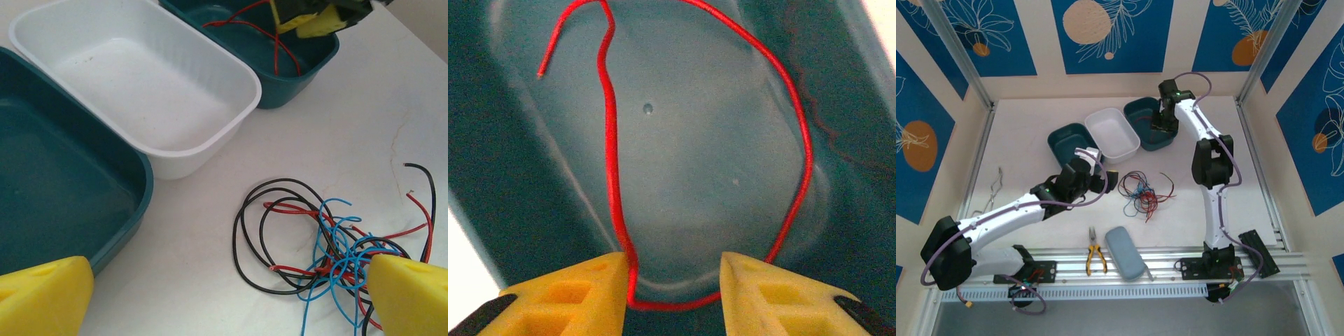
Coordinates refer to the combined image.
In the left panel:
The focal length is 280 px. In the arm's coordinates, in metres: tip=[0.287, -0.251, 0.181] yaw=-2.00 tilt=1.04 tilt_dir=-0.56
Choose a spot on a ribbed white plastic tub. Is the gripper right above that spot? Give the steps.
Ribbed white plastic tub: at (210, 66)
Where the gripper would land: (187, 315)
Error right in the picture ≈ 0.006 m
Error up in the picture ≈ 0.263 m
Picture right, in the arm's axes = (cos(yaw), sin(yaw)) = (cos(-2.00), sin(-2.00)) = (-0.416, -0.909)
Picture up, in the arm's axes = (-sin(yaw), cos(yaw)) = (0.909, -0.416)
Move = error right · picture right + error up · picture up = 0.006 · (-0.416, -0.909) + 0.263 · (0.909, -0.416) = (0.237, -0.115) m
Goal = tip + move = (0.287, -0.251) + (0.237, -0.115) = (0.524, -0.366) m
Distance to move = √(0.237² + (-0.115)²) = 0.263 m
Lined up (within 0.02 m)? 0.263 ≥ 0.02, so no
